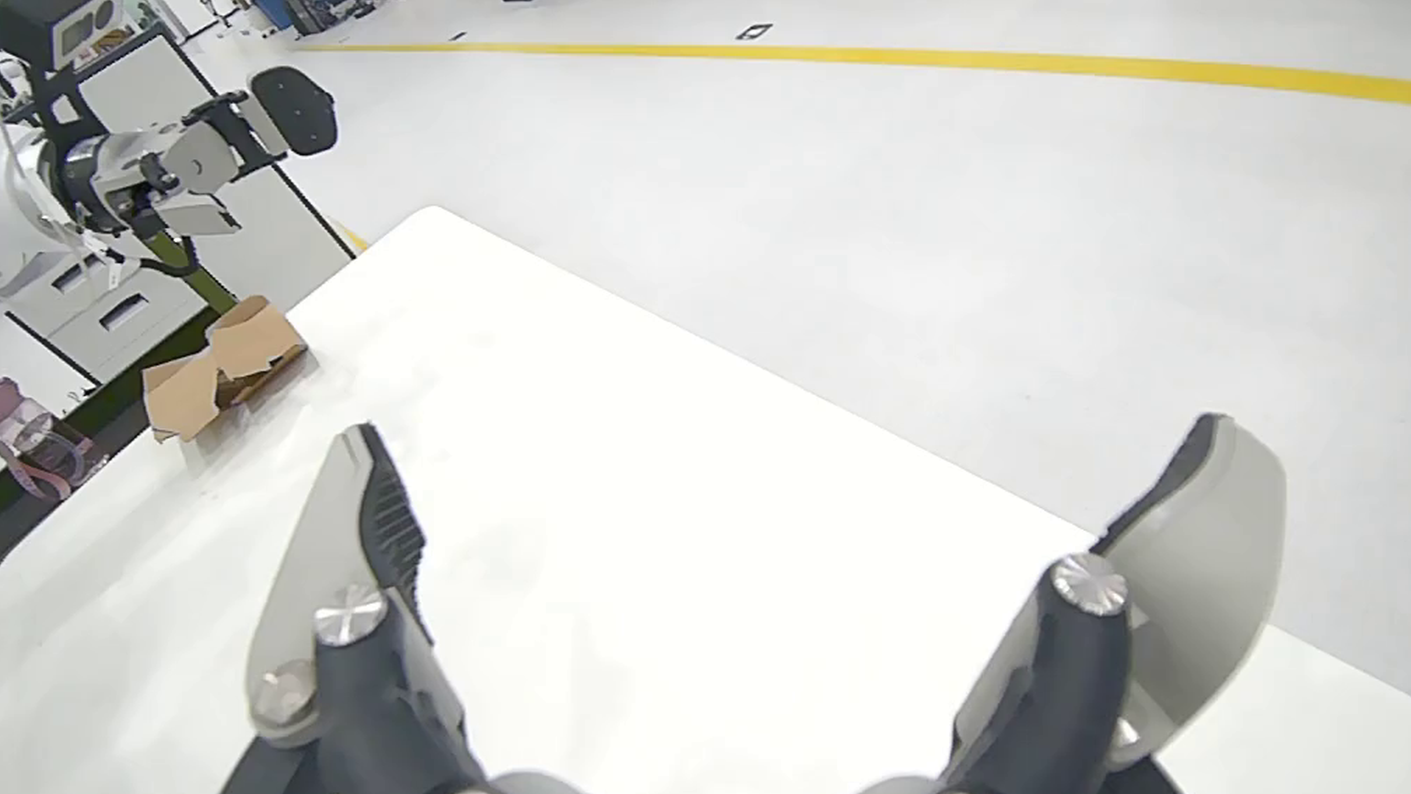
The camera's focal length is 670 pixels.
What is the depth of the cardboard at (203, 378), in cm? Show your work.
Physical size ≈ 14.2 cm
Edges: (149, 416), (287, 321)
Size in pixels = √((287 - 149)² + (416 - 321)²) = 168 px
Depth = focal length · physical size / size in pixels = 670 · 14.2 / 168 = 56.6 cm
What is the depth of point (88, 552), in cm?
55.3
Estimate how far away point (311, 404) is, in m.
0.584
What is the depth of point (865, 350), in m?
1.256
